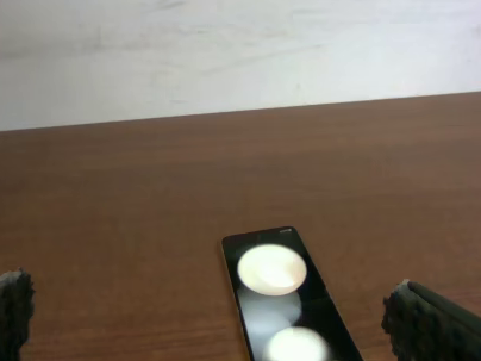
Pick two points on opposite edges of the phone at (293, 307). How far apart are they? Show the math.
Real size: about 6.9 cm
Edge pixels: (242, 321), (330, 297)
Apparent size = sqrt((330 - 242)^2 + (321 - 297)^2) = 91 px
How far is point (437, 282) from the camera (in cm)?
29.7
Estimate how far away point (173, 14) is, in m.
0.548
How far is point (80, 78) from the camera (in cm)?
58.9
